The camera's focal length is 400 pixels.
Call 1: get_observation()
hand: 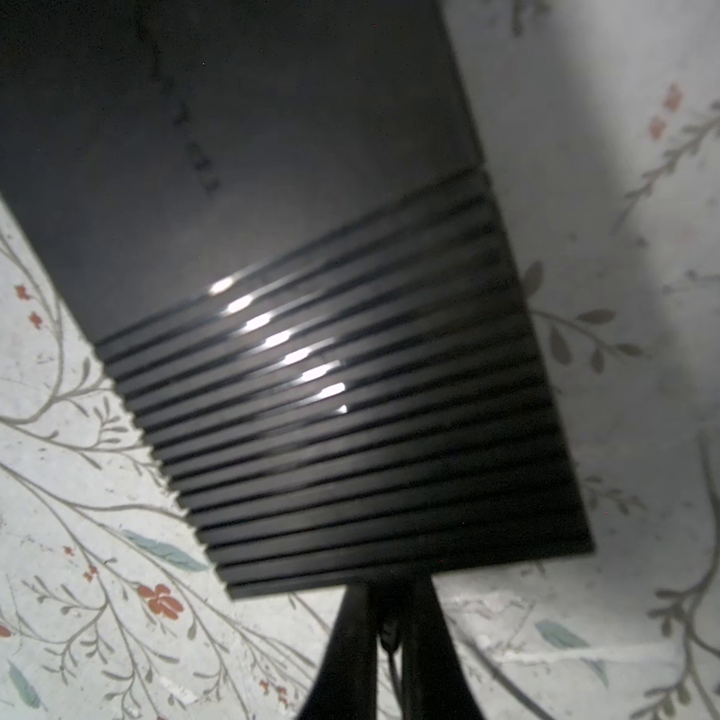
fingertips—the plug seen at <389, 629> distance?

2.2 centimetres

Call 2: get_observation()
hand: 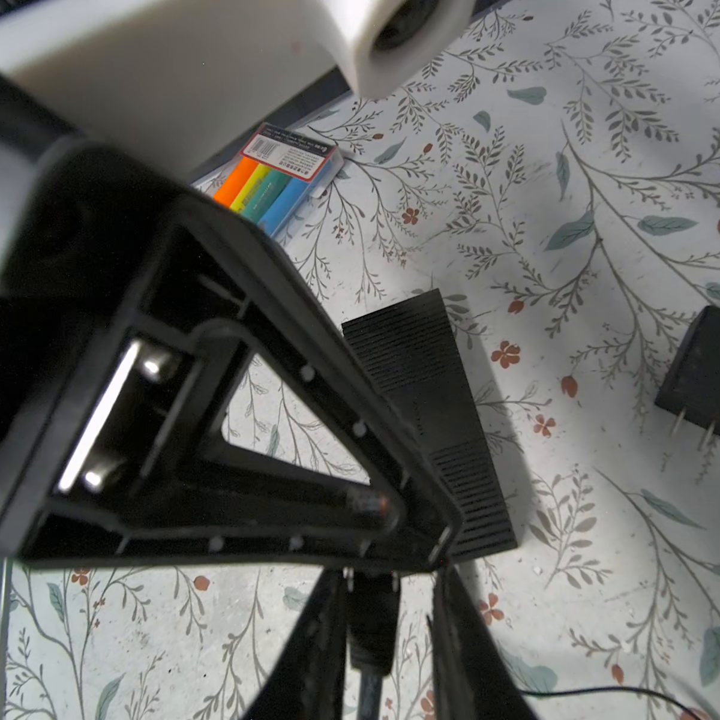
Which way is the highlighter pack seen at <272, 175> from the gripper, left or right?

Left

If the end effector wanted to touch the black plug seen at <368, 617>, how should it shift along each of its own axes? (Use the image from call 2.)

Left by 0.4 centimetres / down by 0.4 centimetres / back by 0.6 centimetres

